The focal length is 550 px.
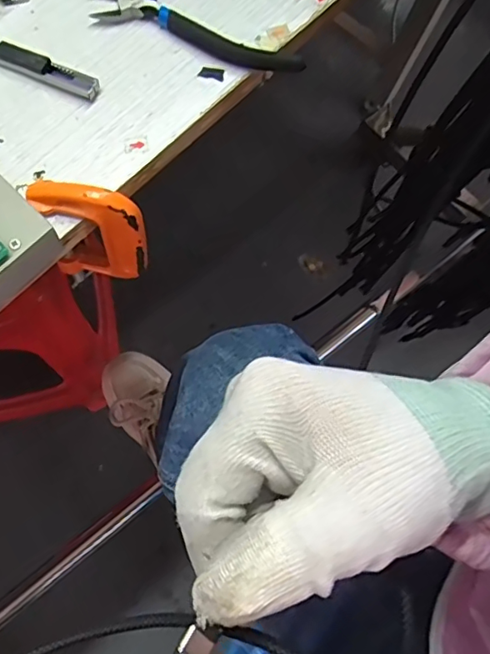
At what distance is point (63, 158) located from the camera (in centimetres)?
27.5

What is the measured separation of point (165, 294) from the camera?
1.072 metres

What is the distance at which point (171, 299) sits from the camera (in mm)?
1076

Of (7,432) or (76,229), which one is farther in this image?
(7,432)

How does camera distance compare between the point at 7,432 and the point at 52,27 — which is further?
the point at 7,432

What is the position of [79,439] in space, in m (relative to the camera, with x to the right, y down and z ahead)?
(-0.313, 0.209, 0.993)

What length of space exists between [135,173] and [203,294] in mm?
813

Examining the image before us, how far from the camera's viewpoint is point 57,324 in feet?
2.183

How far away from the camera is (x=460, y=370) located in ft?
0.887

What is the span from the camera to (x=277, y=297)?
3.775 ft

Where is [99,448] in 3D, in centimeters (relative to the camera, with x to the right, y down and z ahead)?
(-27.5, 22.6, 99.7)

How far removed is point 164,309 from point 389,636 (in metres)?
0.781

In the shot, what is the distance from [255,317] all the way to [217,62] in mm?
844

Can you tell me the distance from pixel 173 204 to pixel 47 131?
781mm

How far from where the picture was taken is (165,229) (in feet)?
3.441

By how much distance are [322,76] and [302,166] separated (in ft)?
0.694

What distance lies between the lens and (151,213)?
103.1cm

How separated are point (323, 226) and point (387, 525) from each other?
1.036m

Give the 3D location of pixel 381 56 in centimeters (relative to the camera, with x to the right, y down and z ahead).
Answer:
(25.5, -53.1, 113.2)

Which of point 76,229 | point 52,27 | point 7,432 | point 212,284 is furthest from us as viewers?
point 212,284

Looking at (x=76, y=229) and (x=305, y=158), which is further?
(x=305, y=158)

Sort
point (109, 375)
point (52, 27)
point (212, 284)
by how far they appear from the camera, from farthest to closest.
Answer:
1. point (212, 284)
2. point (109, 375)
3. point (52, 27)

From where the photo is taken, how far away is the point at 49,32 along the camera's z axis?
298mm
